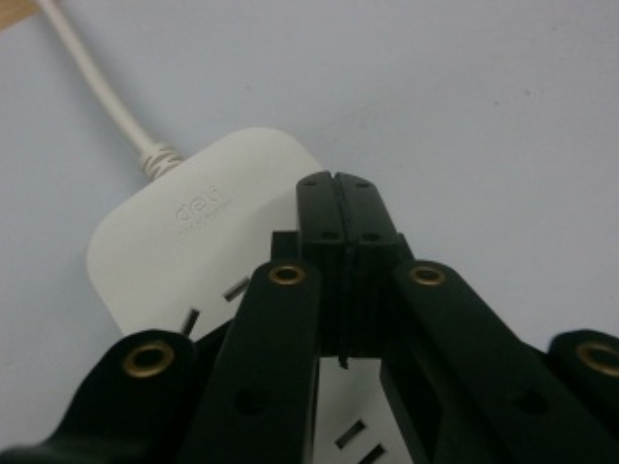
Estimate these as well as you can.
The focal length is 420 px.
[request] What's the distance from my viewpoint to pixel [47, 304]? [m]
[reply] 0.133 m
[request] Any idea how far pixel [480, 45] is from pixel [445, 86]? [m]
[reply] 0.027 m
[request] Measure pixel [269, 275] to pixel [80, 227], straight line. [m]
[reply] 0.100 m
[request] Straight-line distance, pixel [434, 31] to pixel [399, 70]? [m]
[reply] 0.027 m
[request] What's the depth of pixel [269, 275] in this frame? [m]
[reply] 0.074 m
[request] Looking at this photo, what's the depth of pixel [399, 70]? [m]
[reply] 0.169 m
